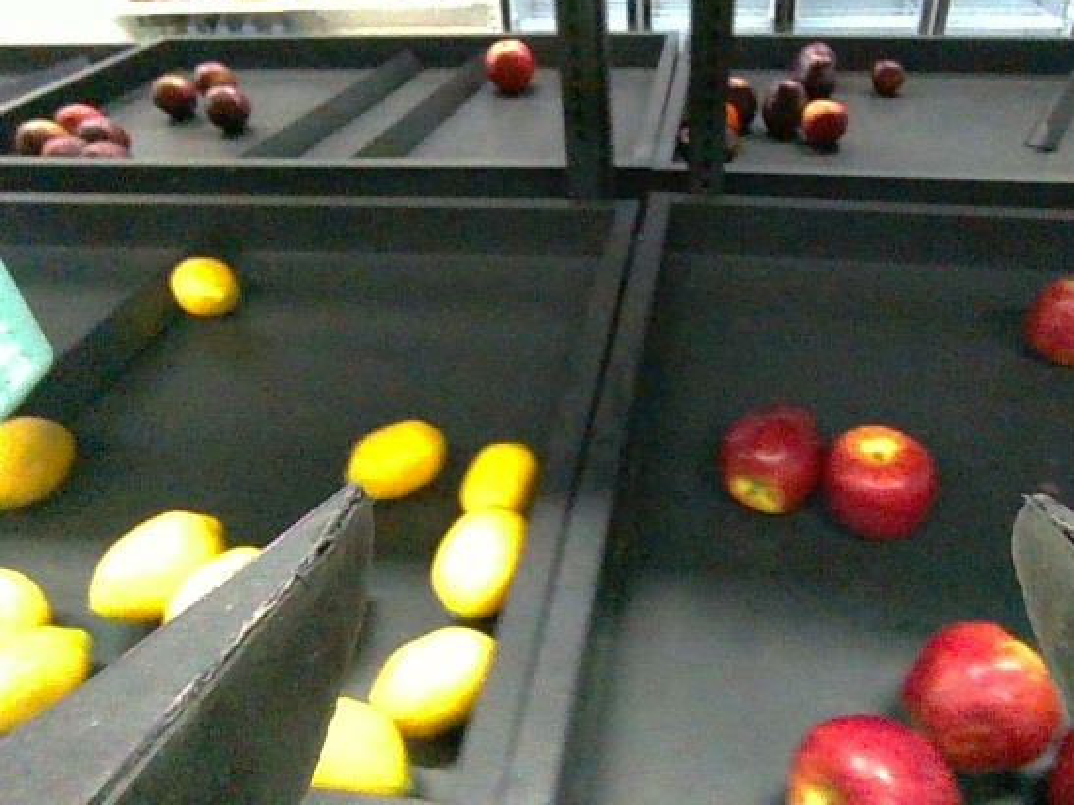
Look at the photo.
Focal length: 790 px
the small yellow oval fruit located at (395, 460) how wide
Use cm.
7.6 centimeters.
Guess how far the small yellow oval fruit located at (395, 460) is from the lens. Use cm.
64.5 centimeters.
